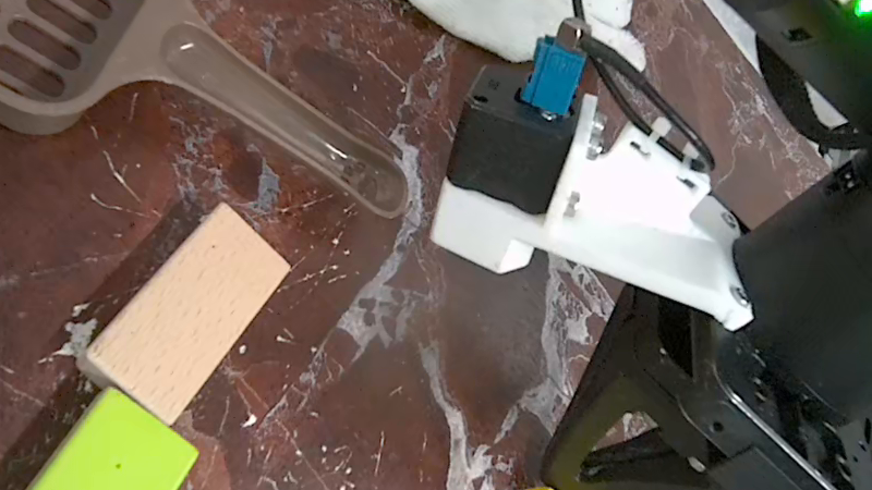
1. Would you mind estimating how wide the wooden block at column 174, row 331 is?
0.029 m
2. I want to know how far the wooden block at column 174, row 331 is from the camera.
It's 0.208 m away.
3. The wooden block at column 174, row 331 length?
That's around 0.057 m.
